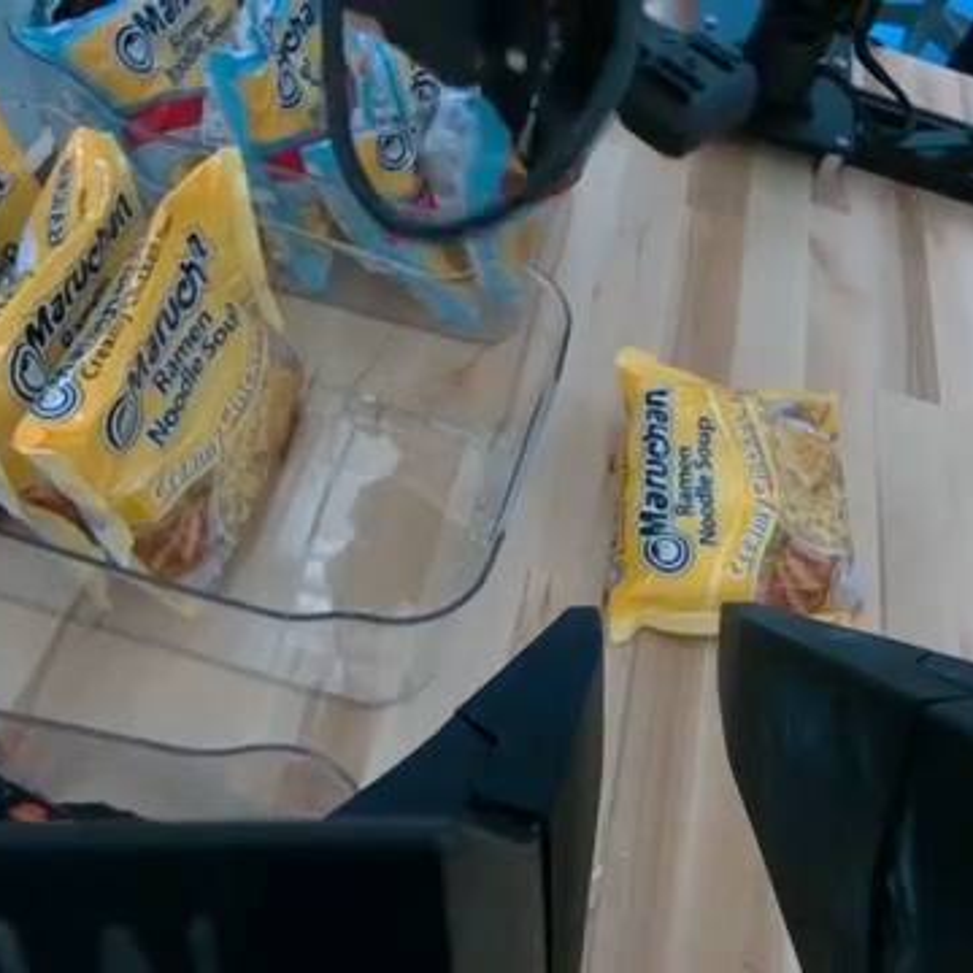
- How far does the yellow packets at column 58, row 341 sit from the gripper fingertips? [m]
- 0.277m
